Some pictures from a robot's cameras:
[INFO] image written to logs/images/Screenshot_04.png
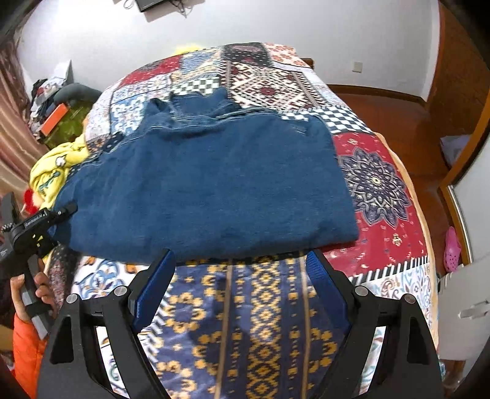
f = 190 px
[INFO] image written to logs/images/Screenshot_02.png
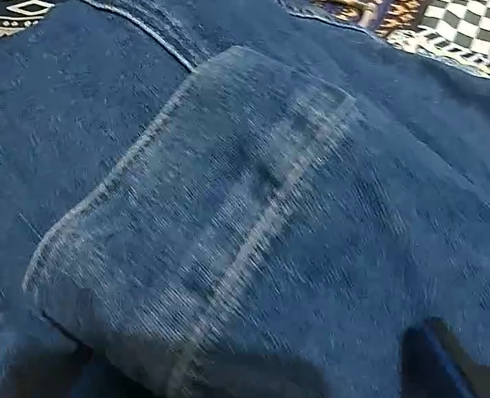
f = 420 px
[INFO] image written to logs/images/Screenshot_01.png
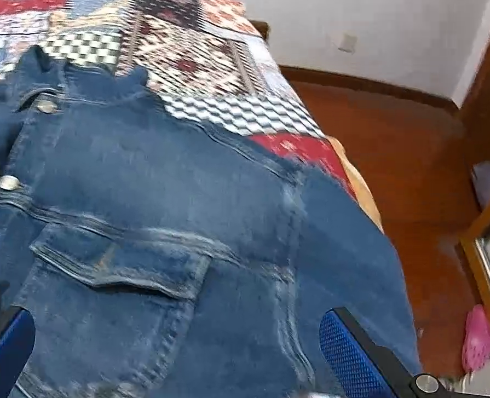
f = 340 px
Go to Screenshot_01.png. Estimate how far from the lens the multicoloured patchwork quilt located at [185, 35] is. 21.8 in
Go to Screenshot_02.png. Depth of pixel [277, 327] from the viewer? 4.1 in
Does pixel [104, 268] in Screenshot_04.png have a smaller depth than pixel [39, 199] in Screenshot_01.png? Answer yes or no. Yes
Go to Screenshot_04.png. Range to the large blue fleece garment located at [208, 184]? 8.0 in
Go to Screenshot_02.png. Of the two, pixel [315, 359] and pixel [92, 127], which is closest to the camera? Pixel [315, 359]
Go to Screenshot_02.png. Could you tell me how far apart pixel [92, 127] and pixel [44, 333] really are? 2.5 in
